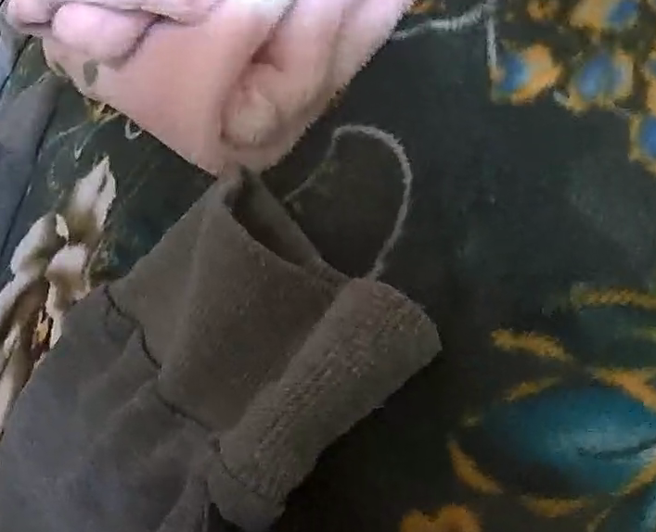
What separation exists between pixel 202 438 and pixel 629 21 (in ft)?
0.528

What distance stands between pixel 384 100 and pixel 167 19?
68 millimetres

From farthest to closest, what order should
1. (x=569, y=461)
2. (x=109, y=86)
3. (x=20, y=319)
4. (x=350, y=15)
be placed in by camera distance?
1. (x=20, y=319)
2. (x=109, y=86)
3. (x=350, y=15)
4. (x=569, y=461)

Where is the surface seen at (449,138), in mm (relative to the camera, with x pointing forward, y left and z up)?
(146, -32, 34)

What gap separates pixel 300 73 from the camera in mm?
160

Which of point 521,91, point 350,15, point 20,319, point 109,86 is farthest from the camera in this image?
point 20,319

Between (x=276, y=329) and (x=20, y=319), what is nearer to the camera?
(x=276, y=329)

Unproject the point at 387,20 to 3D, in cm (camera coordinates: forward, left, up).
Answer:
(16.5, -2.0, 7.7)

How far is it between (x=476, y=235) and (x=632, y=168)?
0.041m

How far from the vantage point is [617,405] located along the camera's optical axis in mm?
101

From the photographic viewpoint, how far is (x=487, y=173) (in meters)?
0.136

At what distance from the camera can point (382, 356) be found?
0.395 feet

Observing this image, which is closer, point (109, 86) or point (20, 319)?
point (109, 86)

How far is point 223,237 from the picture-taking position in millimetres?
150

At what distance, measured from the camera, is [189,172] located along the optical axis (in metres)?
0.208

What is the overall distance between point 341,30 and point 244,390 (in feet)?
0.353

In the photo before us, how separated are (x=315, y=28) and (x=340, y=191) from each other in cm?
4.8

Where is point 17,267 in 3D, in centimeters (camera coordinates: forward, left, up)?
(29.7, 17.9, 0.5)

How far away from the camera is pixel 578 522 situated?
9.7 centimetres

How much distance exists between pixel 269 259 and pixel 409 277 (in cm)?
3.5

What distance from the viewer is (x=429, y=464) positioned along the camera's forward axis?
0.392ft

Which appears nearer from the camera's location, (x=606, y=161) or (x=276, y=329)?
(x=606, y=161)

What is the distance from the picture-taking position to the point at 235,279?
0.482 ft
